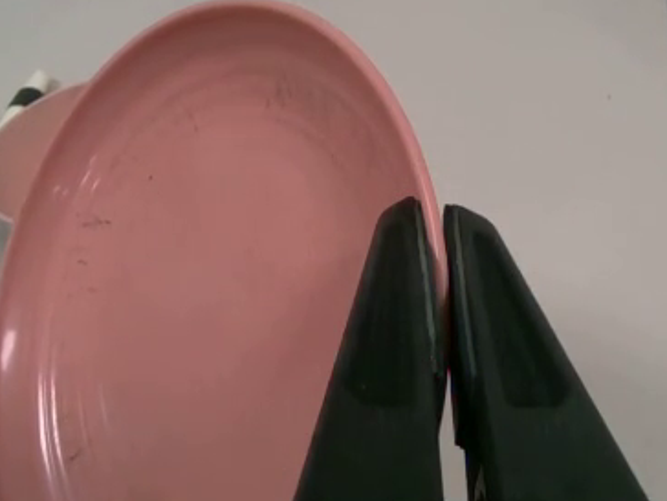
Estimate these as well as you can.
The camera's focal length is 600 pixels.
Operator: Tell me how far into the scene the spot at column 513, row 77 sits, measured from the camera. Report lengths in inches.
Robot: I'd estimate 21.3 in.
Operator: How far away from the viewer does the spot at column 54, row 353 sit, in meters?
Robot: Approximately 0.212 m.
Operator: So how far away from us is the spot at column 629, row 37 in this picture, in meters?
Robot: Depth: 0.544 m.
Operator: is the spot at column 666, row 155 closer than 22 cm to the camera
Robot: No.
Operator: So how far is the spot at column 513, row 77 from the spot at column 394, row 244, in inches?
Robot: Around 19.0 in.
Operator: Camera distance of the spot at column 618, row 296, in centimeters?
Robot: It's roughly 38.8 cm from the lens.
